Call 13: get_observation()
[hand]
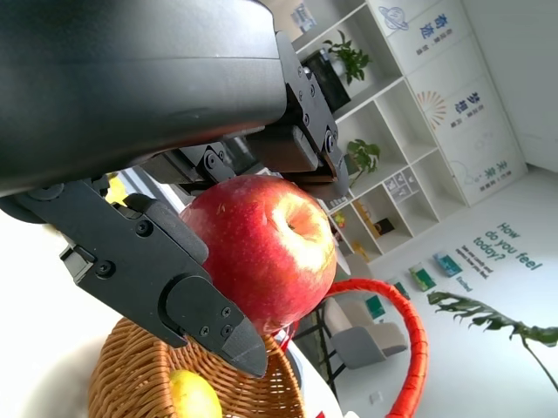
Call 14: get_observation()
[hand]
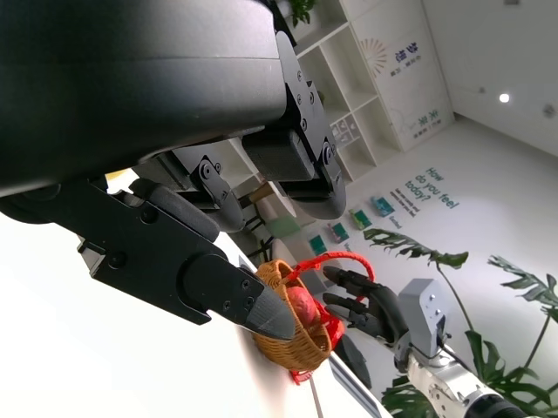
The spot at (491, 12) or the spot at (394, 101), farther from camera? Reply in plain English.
The spot at (394, 101), it's more distant.
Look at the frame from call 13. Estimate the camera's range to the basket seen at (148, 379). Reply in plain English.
Depth: 0.2 m.
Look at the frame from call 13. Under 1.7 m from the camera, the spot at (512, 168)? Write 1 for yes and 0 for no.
0
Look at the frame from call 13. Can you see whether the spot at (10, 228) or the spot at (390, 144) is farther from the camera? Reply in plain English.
The spot at (390, 144) is the more distant one.
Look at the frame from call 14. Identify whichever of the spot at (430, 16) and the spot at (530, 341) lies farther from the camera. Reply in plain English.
The spot at (430, 16) is farther.
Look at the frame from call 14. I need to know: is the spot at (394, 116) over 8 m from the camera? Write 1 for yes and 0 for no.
0
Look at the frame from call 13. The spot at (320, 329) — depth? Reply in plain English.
It's roughly 3.3 m from the lens.
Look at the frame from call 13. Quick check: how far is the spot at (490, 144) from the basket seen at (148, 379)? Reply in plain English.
I'd say 4.2 m.
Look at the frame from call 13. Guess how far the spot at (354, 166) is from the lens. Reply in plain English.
Somewhere near 4.0 m.
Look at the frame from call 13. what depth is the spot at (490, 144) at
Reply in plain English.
Depth: 3.6 m.
